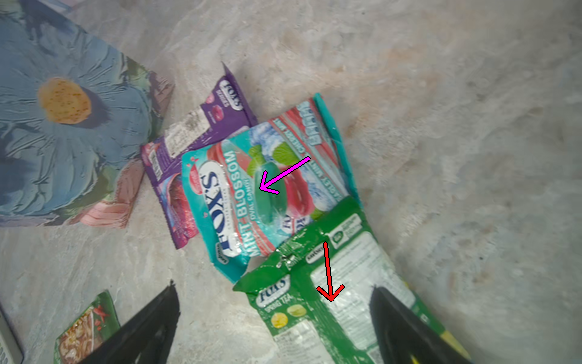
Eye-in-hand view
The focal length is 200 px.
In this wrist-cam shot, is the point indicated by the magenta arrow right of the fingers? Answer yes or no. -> No.
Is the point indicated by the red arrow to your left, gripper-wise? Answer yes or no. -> No.
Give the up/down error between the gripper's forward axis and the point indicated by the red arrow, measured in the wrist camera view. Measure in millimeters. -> Go 57 mm down.
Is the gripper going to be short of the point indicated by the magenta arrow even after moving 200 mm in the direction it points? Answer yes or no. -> No.
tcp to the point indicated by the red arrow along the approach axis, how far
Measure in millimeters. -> 39 mm forward.
